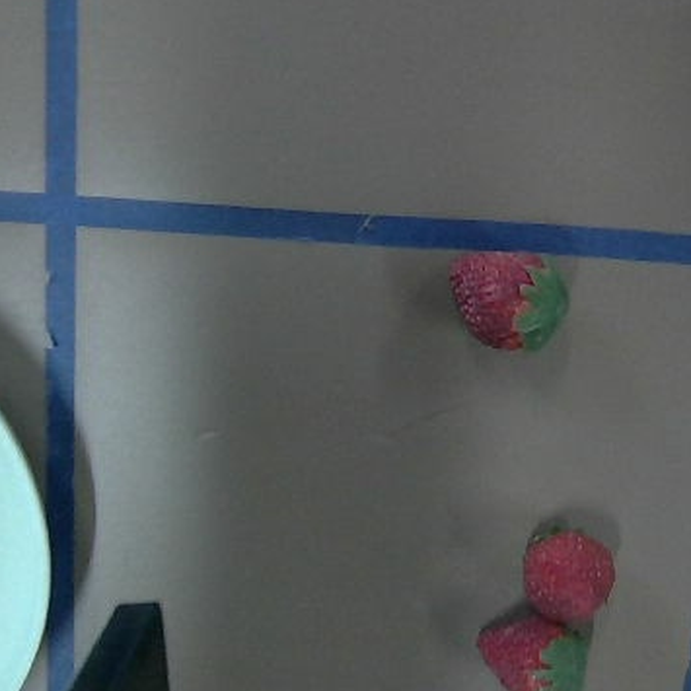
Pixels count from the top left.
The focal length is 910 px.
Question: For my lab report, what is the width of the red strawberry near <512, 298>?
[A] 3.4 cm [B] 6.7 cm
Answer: [A] 3.4 cm

